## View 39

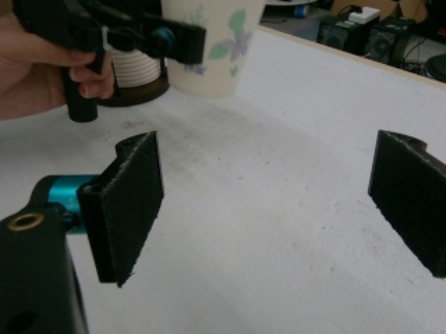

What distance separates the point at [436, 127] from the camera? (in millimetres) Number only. 315
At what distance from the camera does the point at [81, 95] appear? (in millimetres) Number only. 258
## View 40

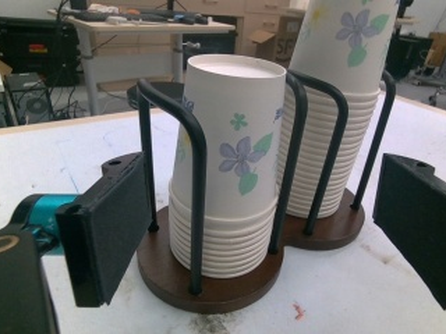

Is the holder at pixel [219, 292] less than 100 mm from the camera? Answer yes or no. No.
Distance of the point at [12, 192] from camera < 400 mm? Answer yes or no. Yes.
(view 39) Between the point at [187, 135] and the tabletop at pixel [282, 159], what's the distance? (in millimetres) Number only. 97
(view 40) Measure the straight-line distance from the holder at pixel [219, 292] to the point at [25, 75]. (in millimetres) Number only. 1810
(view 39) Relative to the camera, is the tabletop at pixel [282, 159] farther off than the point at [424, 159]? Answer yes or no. Yes.
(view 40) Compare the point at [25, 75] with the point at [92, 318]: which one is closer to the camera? point at [92, 318]
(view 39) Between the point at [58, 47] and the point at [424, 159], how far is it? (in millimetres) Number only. 219
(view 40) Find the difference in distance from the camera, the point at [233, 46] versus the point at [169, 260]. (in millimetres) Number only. 2670
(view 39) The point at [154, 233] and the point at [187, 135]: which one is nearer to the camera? point at [154, 233]
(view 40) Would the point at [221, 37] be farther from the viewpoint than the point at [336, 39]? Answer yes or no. Yes.
